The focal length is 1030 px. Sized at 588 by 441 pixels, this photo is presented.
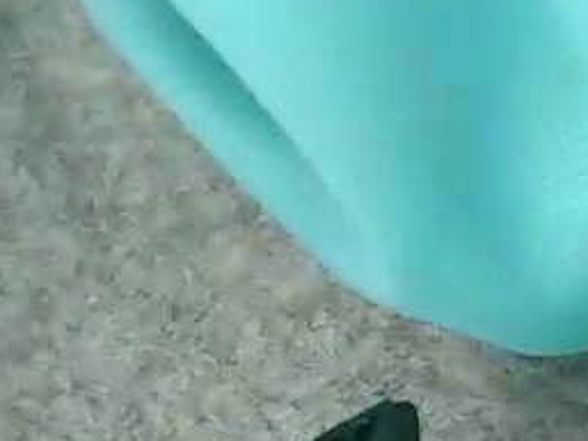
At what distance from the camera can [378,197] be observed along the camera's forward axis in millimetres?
121

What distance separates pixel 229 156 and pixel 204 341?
0.032 m

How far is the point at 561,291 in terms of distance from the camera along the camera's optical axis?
0.119m

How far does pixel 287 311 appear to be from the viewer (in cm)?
15.0

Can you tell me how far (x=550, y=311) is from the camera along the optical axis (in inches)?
4.74

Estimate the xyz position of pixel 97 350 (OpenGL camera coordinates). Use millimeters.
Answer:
(-28, -19, -156)

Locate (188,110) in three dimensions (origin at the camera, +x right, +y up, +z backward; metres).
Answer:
(-0.013, 0.014, -0.136)

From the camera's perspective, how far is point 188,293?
15.2 cm

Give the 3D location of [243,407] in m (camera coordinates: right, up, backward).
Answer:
(-0.007, -0.028, -0.156)

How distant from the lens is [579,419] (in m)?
0.149

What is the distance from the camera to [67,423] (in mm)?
160

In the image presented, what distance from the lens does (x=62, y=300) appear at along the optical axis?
15.5 cm

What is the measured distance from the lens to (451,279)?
121 millimetres
